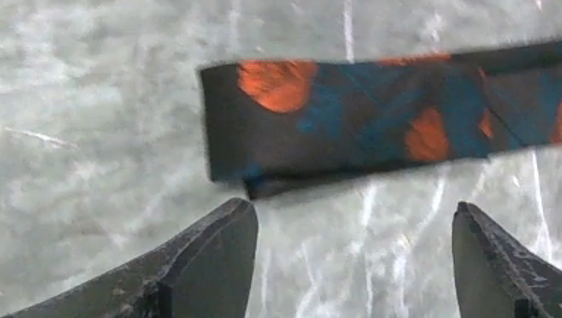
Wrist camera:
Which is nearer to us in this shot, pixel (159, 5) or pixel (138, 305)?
pixel (138, 305)
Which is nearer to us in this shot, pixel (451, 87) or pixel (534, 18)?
pixel (451, 87)
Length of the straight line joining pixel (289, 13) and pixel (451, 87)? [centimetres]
around 6.2 cm
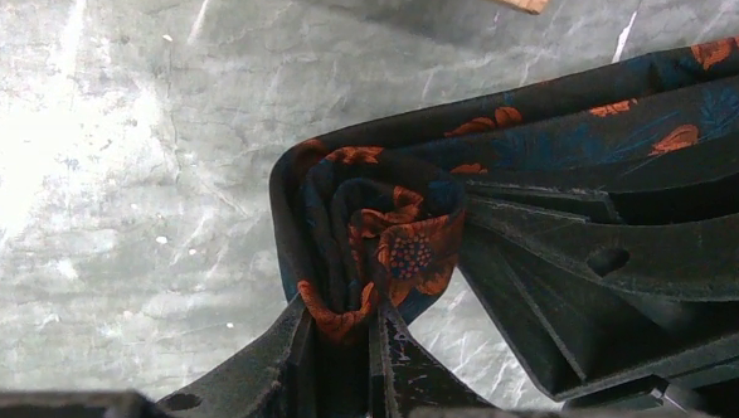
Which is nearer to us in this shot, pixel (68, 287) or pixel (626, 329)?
pixel (626, 329)
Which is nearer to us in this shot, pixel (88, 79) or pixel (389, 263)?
pixel (389, 263)
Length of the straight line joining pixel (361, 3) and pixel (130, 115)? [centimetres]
around 7.9 cm
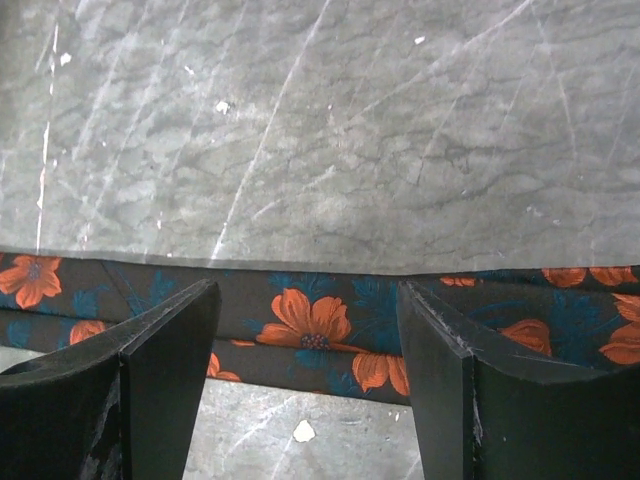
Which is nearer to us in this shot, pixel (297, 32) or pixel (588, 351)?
pixel (588, 351)
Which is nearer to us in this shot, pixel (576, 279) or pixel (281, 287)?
pixel (576, 279)
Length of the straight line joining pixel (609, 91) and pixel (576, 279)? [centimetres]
around 7.4 cm
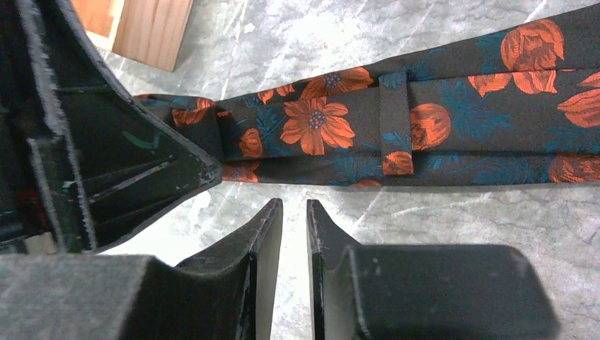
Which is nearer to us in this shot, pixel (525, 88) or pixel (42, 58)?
pixel (42, 58)
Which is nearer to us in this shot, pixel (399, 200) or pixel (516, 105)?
pixel (516, 105)
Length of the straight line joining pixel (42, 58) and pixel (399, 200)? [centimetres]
around 15.2 cm
